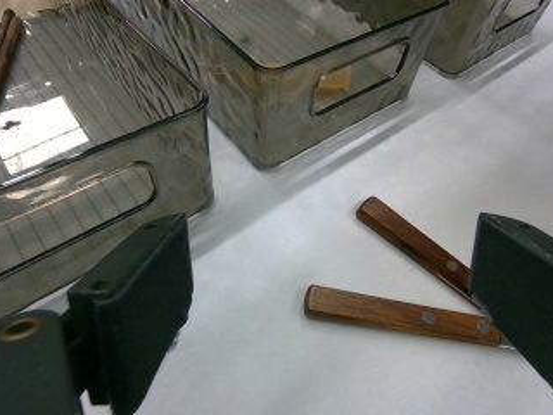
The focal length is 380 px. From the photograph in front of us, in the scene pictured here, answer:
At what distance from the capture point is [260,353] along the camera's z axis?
17.8 cm

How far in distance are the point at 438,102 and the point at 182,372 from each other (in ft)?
0.866

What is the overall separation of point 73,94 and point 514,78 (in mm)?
360

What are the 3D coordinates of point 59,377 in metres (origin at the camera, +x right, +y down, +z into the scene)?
(-0.029, 0.023, 0.053)

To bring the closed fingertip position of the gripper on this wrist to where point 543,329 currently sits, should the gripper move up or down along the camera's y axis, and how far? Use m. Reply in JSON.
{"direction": "down", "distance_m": 0.018}

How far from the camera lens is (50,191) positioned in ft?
0.470

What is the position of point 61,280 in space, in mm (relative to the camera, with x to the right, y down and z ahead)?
(-102, 35, 184)

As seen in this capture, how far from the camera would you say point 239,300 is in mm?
192

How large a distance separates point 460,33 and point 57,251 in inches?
12.18

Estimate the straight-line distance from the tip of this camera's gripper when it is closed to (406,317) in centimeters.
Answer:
9.5

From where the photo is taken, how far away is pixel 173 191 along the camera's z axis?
19.0cm

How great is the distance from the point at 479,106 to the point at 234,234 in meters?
0.227

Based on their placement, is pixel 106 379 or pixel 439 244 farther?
pixel 439 244

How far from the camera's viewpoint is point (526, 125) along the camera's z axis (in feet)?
0.930

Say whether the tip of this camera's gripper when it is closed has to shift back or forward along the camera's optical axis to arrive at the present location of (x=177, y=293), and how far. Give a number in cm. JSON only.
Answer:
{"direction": "back", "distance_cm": 2.2}

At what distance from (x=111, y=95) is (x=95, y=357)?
246 mm

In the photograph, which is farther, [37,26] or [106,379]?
[37,26]

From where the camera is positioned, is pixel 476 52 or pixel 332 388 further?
pixel 476 52

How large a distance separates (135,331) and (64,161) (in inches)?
3.74

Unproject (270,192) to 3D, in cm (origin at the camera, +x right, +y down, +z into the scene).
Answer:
(-0.3, -0.9, 23.2)

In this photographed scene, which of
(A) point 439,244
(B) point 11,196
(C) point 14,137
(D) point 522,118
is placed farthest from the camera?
(D) point 522,118

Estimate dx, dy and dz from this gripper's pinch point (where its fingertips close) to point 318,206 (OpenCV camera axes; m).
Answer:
(0.008, -0.007, 0.116)

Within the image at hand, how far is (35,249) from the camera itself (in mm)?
201

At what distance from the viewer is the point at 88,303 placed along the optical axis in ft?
0.211

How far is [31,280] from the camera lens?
17.1 centimetres

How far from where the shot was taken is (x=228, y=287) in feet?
0.642

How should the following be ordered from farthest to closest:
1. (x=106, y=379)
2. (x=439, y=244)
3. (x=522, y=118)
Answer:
1. (x=522, y=118)
2. (x=439, y=244)
3. (x=106, y=379)
